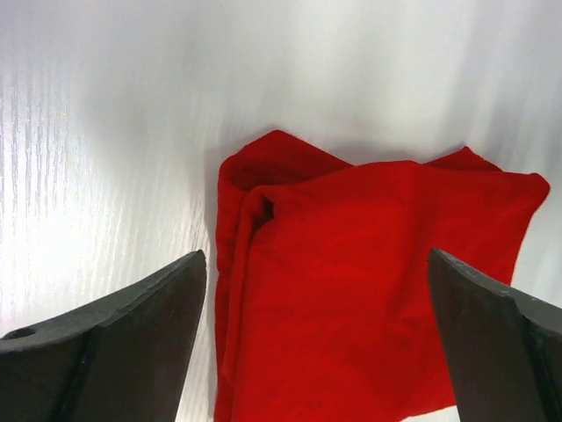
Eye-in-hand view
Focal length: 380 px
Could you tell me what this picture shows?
A piece of red cloth lies on a pale, smooth surface, with two dark gripper fingers reaching in from the lower left and right.
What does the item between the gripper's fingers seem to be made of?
It seems to be made of soft fabric.
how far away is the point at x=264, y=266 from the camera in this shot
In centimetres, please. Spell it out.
Twenty-two centimetres
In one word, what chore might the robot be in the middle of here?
Folding
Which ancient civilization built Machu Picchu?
The Inca
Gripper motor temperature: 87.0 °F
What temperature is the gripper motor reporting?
87.0 °F
